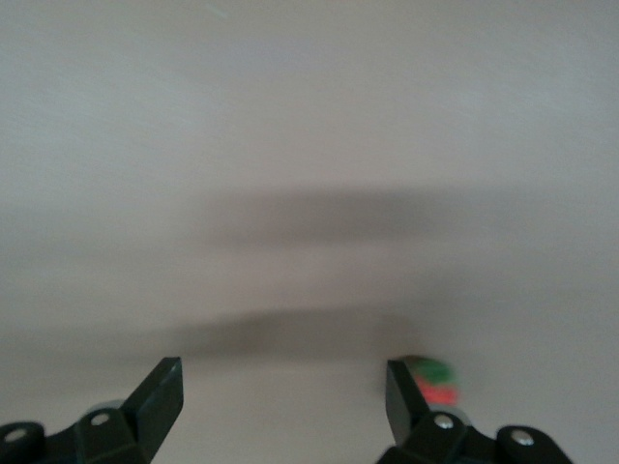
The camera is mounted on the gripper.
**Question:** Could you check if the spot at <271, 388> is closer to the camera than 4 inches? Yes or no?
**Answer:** No

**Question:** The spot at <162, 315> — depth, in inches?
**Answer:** Its depth is about 8.5 inches.

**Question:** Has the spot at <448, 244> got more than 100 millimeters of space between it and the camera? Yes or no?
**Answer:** Yes

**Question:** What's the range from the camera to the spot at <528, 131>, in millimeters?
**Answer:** I'd say 224 millimeters.

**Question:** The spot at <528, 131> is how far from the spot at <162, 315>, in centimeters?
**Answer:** Somewhere around 24.3 centimeters.

